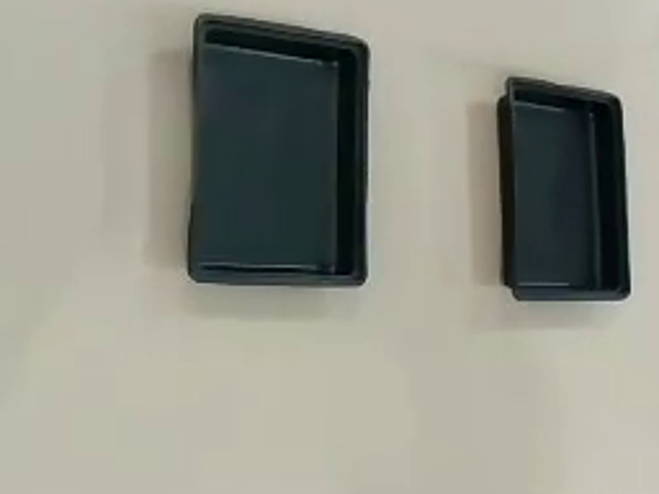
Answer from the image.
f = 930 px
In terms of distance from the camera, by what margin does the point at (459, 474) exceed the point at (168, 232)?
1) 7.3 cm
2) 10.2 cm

2

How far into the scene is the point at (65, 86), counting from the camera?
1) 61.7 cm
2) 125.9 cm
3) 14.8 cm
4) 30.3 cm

1

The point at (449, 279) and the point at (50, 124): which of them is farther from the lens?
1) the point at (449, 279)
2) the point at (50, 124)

1

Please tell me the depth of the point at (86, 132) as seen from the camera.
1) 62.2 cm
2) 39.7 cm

1

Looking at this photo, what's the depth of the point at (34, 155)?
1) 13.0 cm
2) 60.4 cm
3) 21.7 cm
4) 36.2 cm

2

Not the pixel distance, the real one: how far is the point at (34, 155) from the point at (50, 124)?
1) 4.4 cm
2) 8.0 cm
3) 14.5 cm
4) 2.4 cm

4

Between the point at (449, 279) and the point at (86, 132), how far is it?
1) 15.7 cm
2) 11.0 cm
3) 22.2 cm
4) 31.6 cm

4

